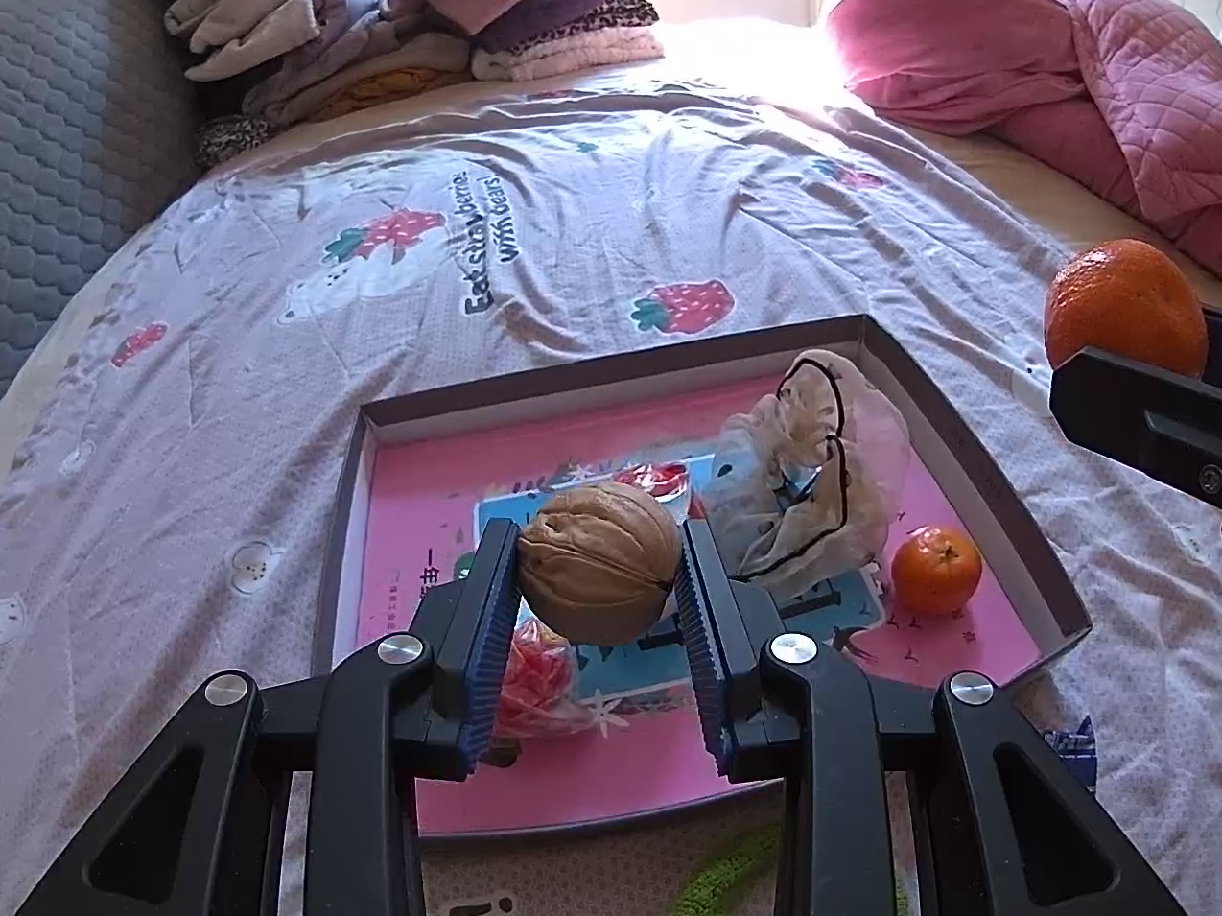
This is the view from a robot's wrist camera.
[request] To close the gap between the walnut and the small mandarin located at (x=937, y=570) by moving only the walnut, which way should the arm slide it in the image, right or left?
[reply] Right
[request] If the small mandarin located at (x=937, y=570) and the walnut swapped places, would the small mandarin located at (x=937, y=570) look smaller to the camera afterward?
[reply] No
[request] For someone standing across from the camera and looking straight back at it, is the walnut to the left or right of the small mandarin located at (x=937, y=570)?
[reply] Right
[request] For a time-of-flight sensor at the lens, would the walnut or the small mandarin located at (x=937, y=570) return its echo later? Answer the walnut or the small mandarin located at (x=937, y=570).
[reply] The small mandarin
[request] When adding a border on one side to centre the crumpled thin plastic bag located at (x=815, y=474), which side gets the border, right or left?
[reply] Right
